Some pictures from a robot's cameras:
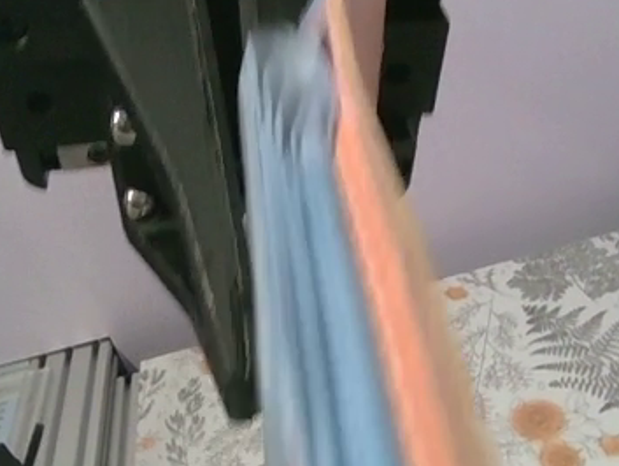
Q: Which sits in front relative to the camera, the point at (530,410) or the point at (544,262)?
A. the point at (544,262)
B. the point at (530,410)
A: B
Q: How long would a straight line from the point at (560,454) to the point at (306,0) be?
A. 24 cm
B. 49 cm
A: B
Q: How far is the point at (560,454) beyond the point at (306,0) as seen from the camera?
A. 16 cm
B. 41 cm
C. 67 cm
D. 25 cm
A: B
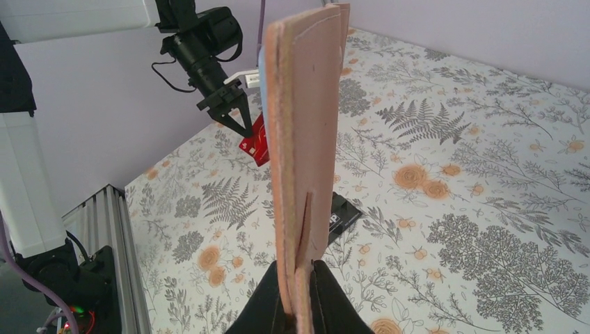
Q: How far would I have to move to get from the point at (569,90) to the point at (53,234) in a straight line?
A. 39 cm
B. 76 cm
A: B
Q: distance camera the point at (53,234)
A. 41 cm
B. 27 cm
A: A
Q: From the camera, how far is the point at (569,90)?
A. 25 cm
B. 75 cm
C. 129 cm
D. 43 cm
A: D
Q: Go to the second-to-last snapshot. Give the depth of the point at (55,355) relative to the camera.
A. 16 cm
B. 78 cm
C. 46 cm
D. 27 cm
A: B
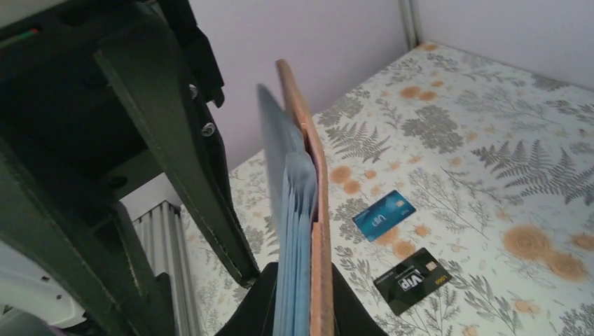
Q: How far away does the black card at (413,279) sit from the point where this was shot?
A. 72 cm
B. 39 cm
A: B
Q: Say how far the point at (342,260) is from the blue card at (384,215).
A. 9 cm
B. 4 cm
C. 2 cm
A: A
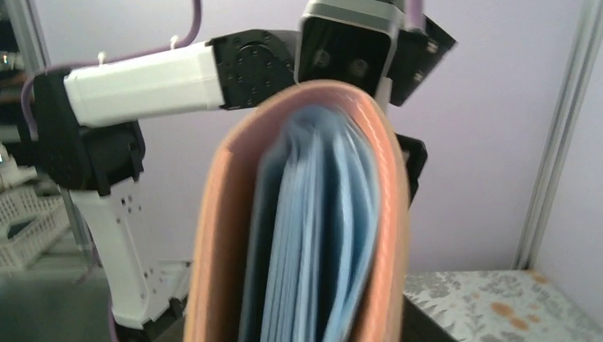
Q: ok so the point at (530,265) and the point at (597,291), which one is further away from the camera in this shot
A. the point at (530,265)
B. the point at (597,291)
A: A
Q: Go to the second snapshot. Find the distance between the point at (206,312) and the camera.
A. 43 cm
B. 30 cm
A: A
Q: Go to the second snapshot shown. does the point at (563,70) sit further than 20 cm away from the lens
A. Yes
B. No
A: A
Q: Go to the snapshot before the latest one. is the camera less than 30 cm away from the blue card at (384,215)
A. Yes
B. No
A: B
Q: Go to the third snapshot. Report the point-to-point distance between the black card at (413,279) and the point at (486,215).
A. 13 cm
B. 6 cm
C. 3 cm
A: A
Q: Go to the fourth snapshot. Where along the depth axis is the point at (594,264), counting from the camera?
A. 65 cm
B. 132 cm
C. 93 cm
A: A
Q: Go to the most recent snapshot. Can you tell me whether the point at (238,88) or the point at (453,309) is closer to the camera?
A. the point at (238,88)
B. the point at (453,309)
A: A
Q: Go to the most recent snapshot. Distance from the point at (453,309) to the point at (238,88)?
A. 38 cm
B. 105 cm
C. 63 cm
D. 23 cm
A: C
